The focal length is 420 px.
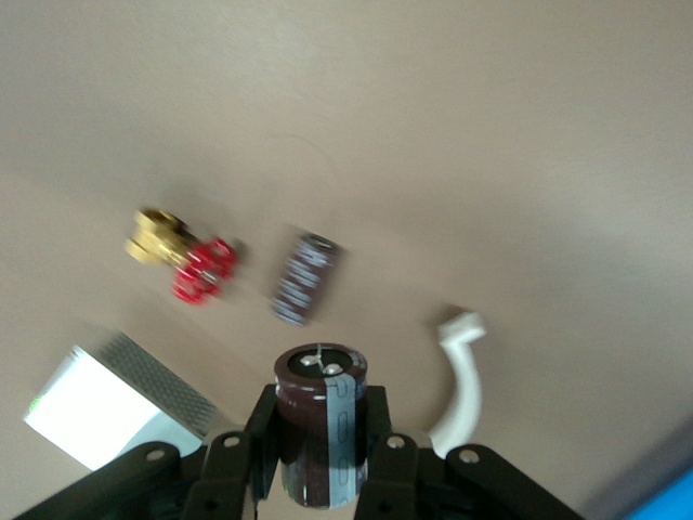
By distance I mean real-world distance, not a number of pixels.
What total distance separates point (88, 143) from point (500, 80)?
29.0cm

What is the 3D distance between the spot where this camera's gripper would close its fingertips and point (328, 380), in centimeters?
4.5

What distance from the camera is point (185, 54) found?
27.8 centimetres

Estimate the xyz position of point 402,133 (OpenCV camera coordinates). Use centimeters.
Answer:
(3.5, -8.7, 28.0)

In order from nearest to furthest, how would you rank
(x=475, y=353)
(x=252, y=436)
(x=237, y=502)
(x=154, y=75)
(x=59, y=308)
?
1. (x=237, y=502)
2. (x=252, y=436)
3. (x=154, y=75)
4. (x=475, y=353)
5. (x=59, y=308)

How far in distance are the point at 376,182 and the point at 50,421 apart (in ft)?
1.060

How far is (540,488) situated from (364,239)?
0.727 feet

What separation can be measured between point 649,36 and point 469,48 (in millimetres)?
105

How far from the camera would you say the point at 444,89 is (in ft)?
0.883

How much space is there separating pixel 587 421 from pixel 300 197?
0.933 ft

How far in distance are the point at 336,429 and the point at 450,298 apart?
0.654ft

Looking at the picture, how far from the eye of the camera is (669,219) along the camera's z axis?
10.98 inches

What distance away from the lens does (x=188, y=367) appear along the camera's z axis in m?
0.353

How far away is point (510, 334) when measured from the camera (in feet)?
1.033

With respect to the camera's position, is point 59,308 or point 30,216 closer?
point 30,216

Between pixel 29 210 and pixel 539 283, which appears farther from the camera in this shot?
pixel 29 210

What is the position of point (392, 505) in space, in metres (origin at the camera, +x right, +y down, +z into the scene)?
(0.009, 0.049, 0.085)

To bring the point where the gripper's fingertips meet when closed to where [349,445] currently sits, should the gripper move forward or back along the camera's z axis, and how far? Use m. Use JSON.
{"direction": "back", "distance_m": 0.031}

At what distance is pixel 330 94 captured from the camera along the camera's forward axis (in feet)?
0.909

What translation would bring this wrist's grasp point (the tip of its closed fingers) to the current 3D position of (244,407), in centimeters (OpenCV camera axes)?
(-8.1, 6.1, 19.6)

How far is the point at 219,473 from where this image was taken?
0.321ft

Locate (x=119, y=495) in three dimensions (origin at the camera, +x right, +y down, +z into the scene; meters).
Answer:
(-0.052, 0.052, 0.094)

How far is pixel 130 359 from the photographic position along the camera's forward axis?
1.111 feet

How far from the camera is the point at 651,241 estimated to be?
284 mm

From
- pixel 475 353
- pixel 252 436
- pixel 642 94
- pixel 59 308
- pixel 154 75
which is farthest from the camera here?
pixel 59 308

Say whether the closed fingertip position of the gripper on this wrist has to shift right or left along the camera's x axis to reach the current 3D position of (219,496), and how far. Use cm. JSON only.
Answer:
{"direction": "left", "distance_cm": 1.7}

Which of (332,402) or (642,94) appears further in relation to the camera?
(642,94)
